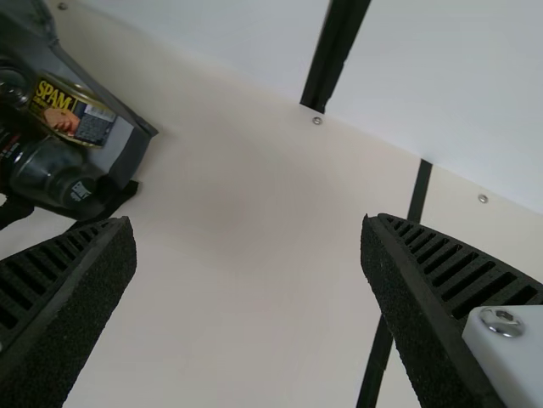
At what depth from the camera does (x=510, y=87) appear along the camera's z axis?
0.359 m

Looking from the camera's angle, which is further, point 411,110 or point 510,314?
point 411,110

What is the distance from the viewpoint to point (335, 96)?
0.461m

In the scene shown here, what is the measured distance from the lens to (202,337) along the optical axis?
0.319 metres

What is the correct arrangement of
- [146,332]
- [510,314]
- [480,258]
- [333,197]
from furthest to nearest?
[333,197], [146,332], [480,258], [510,314]

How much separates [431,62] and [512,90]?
90 mm

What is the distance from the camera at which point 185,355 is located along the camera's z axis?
1.014 feet

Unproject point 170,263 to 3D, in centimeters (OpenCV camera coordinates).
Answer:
(-10.6, 6.2, 35.0)

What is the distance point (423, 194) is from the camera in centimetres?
45.0

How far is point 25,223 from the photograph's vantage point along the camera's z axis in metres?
0.344

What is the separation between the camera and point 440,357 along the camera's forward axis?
63 mm

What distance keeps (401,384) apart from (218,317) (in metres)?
0.194

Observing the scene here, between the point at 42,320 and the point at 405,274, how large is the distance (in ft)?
0.269

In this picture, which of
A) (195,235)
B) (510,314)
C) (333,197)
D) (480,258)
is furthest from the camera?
(333,197)

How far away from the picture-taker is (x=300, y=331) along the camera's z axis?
0.337m

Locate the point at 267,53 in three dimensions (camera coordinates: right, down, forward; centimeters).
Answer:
(-0.6, -20.4, 45.4)

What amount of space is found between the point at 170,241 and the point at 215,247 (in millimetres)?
49

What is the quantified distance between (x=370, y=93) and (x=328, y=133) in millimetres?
76

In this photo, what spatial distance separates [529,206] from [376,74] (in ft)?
0.951

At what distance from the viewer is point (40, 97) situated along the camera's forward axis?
359mm

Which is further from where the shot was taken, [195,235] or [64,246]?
[195,235]

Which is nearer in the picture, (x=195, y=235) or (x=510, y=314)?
(x=510, y=314)

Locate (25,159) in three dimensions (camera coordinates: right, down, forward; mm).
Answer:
(-230, -41, 308)
